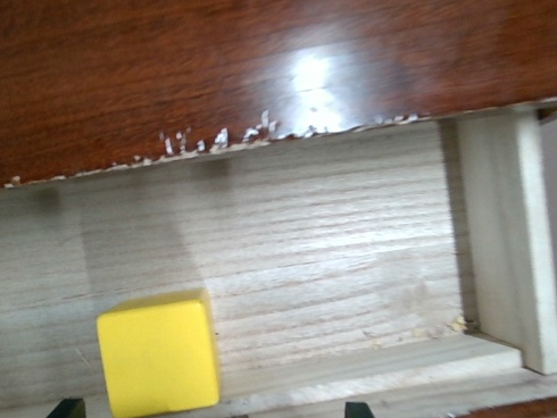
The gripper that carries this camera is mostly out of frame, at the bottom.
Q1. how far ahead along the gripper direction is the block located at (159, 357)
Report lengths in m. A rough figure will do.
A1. 0.03 m

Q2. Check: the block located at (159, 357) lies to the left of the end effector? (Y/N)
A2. Y

